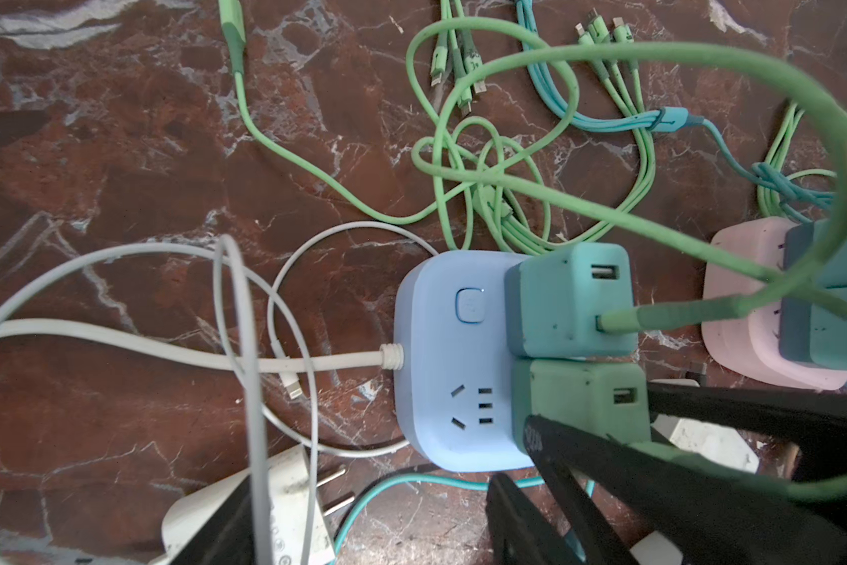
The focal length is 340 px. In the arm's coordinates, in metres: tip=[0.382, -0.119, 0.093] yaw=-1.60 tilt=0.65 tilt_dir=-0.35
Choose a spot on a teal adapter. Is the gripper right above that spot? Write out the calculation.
Teal adapter: pixel (573, 284)
Where the gripper would land: (337, 430)
Gap right in the image ≈ 0.076 m
Gap up in the image ≈ 0.059 m
Image right, in the arm's axes = (cos(yaw), sin(yaw)) = (cos(-1.60), sin(-1.60)) = (-0.029, -1.000)
Image up, in the arm's axes = (-sin(yaw), cos(yaw)) = (1.000, -0.029)
Move = gap right * image right + gap up * image up = 0.076 * (-0.029, -1.000) + 0.059 * (1.000, -0.029) = (0.057, -0.078) m
Goal = tip + move = (0.382, -0.119) + (0.057, -0.078) = (0.439, -0.197) m
Length of the move = sqrt(0.057^2 + (-0.078)^2) = 0.097 m
Lined up (within 0.02 m)? 0.097 >= 0.02, so no
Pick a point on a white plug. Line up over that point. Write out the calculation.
White plug: pixel (197, 506)
Where the gripper would land: (337, 430)
Gap right in the image ≈ -0.059 m
Gap up in the image ≈ -0.021 m
Image right, in the arm's axes = (cos(yaw), sin(yaw)) = (cos(-1.60), sin(-1.60)) = (-0.029, -1.000)
Image up, in the arm's axes = (-sin(yaw), cos(yaw)) = (1.000, -0.029)
Move = gap right * image right + gap up * image up = -0.059 * (-0.029, -1.000) + (-0.021) * (1.000, -0.029) = (-0.019, 0.060) m
Goal = tip + move = (0.382, -0.119) + (-0.019, 0.060) = (0.363, -0.059) m
Length of the move = sqrt((-0.019)^2 + 0.060^2) = 0.063 m
Lined up to begin with (within 0.02 m)? 0.063 >= 0.02, so no
